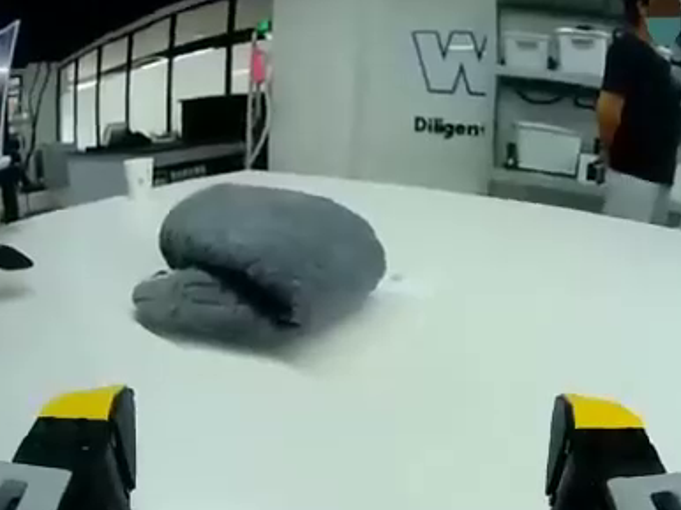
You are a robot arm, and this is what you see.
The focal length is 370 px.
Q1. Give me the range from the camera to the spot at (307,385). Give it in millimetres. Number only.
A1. 231

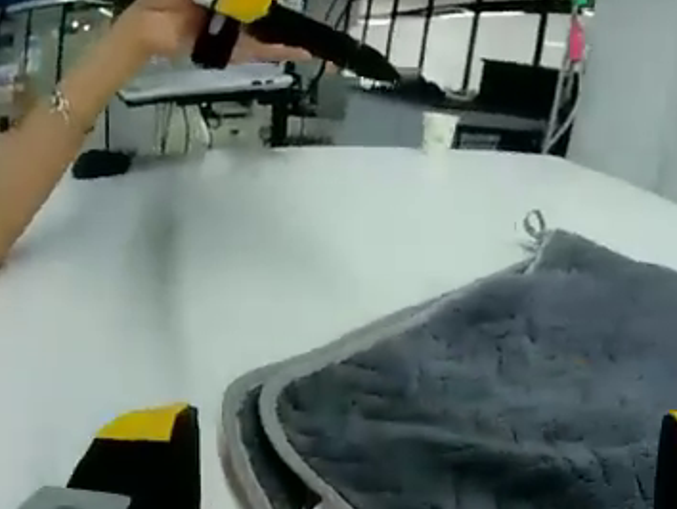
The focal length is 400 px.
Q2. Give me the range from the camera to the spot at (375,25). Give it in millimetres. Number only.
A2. 5821

